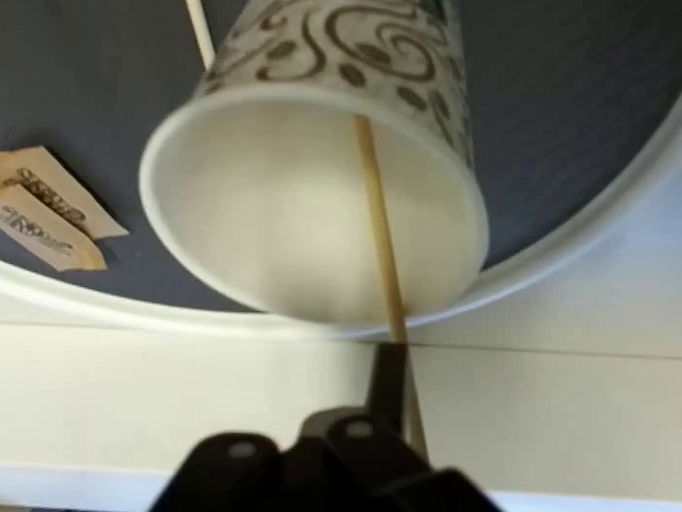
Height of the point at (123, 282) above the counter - 21 millimeters
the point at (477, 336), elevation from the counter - 0 millimeters
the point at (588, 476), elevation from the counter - 84 millimeters
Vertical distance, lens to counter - 250 millimeters
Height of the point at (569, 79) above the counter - 18 millimeters
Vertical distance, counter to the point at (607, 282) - 0 millimeters
